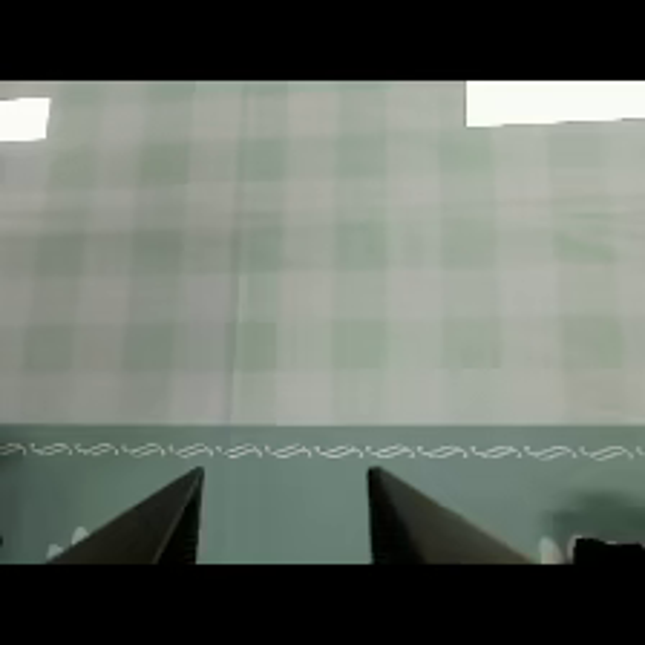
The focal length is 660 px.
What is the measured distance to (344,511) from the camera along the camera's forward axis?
44.8 centimetres

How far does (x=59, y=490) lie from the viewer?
482 mm

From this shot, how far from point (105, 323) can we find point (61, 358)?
42mm

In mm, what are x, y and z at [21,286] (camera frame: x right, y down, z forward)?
(-207, -58, 530)

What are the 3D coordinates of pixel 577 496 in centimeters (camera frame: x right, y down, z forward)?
(19.3, 9.0, 42.9)

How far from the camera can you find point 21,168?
1.835 ft

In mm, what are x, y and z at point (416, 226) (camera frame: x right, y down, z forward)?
(103, -100, 499)

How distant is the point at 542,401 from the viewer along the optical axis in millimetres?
451

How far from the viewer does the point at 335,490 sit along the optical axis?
1.486 feet

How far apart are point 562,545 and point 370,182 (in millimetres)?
293

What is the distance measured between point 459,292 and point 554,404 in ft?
0.34

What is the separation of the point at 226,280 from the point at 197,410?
0.339ft

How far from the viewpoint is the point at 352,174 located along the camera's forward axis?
51.8cm

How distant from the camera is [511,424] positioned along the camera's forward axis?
1.473 feet

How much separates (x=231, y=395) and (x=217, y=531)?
0.316 feet

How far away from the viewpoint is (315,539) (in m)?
0.45

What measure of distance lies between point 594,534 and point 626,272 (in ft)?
0.60

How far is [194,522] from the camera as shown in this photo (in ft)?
0.59
